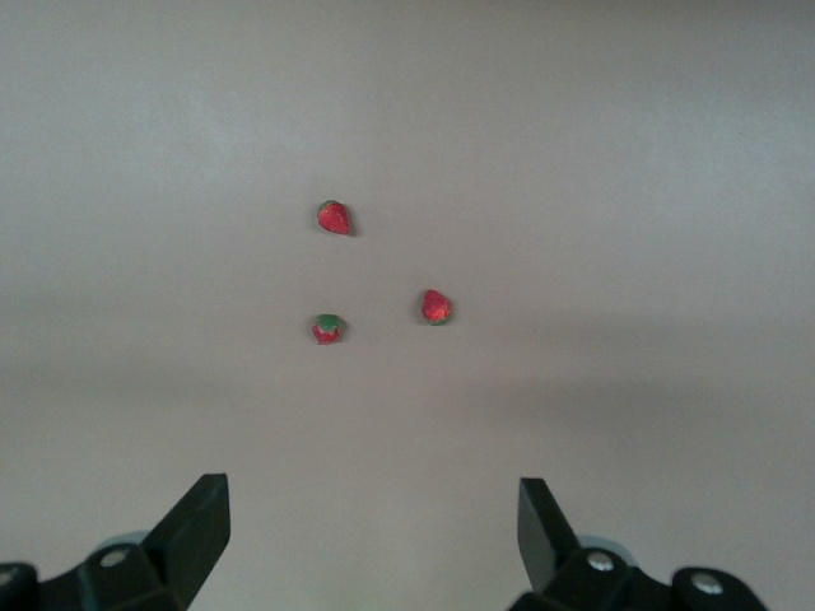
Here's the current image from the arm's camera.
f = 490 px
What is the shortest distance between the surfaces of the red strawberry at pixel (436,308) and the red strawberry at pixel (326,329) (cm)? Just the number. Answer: 9.2
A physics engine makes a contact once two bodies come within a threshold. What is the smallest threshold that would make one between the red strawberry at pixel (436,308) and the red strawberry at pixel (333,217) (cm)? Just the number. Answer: 10.5
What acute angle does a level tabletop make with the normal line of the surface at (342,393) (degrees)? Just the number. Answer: 90
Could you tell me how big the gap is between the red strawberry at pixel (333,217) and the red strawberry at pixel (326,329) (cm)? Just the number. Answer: 9.2
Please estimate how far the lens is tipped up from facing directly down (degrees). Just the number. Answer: 12
